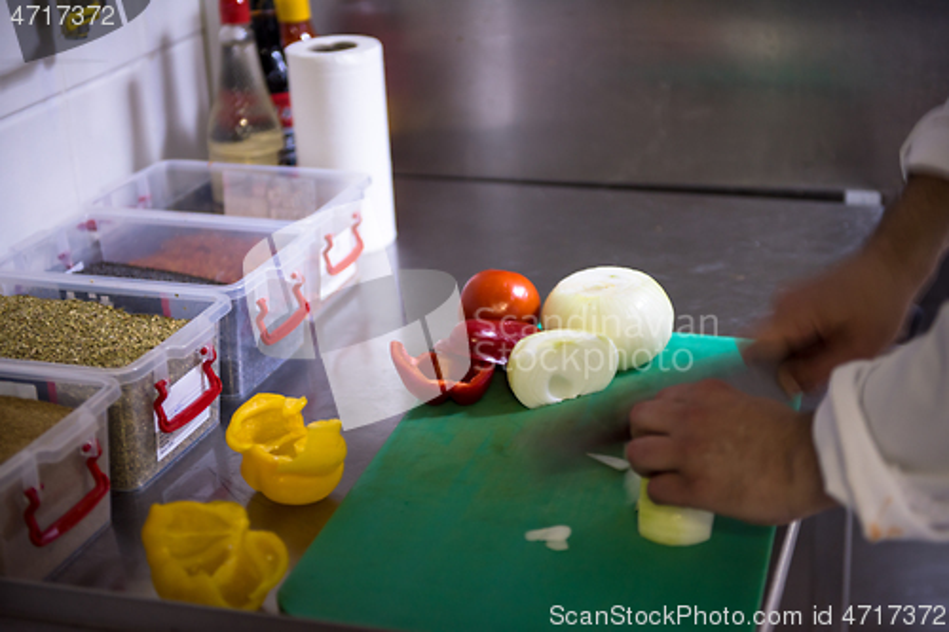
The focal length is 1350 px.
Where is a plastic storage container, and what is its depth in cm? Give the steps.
Pixel: (259, 202)
Endpoints: (109, 186), (357, 224)
Size in pixels = √((357 - 109)² + (224 - 186)²) = 251 px
Actual size ≈ 24.4 cm
Distance from the camera = focal length · actual size / size in pixels = 1350 · 24.4 / 251 = 131.2 cm
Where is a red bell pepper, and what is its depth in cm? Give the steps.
Pixel: (441, 376)
Endpoints: (393, 361), (486, 388)
Size in pixels = √((486 - 393)² + (388 - 361)²) = 97 px
Actual size ≈ 7.8 cm
Distance from the camera = focal length · actual size / size in pixels = 1350 · 7.8 / 97 = 108.6 cm
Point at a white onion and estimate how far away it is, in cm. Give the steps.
Pixel: (614, 310)
Endpoints: (551, 293), (670, 329)
Size in pixels = √((670 - 551)² + (329 - 293)²) = 124 px
Actual size ≈ 10.3 cm
Distance from the camera = focal length · actual size / size in pixels = 1350 · 10.3 / 124 = 112.1 cm
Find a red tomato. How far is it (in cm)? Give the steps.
Pixel: (500, 297)
Endpoints: (462, 293), (539, 300)
Size in pixels = √((539 - 462)² + (300 - 293)²) = 77 px
Actual size ≈ 6.7 cm
Distance from the camera = focal length · actual size / size in pixels = 1350 · 6.7 / 77 = 117.5 cm
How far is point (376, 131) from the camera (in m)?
1.341
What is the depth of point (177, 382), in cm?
101.1
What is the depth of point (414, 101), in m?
1.556
